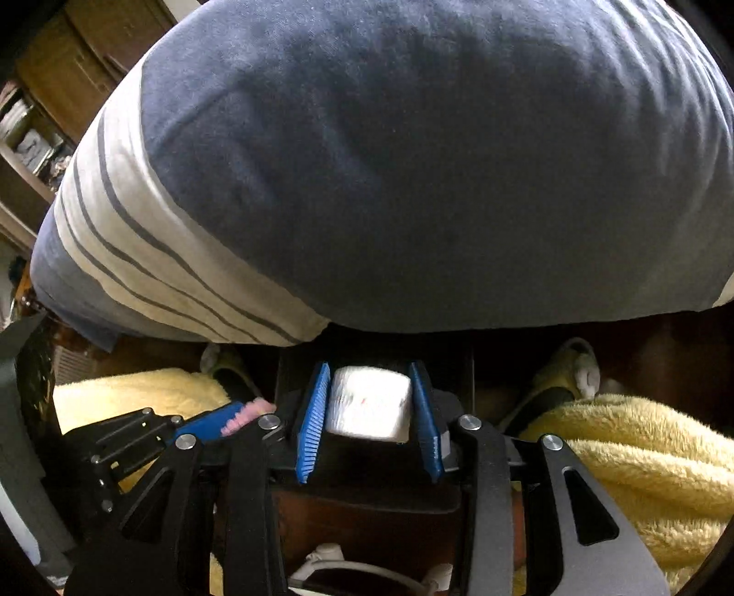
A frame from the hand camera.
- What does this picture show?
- It shows a gripper with blue pads around a small whitish object, below a big blue-grey striped cushion and between areas of yellow fluffy fabric.
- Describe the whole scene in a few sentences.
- A black gripper with blue ridged pads has its jaws on either side of a whitish, roughly cylindrical object, above a dark bin or box-like surface. A large blue-grey cushion with cream stripes fills the top of the view, and yellow fluffy fabric lies on both the left and right. Shoes can be seen near the fabric, and there is wooden furniture in the upper left corner.
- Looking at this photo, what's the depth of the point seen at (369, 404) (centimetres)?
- 9.6 cm
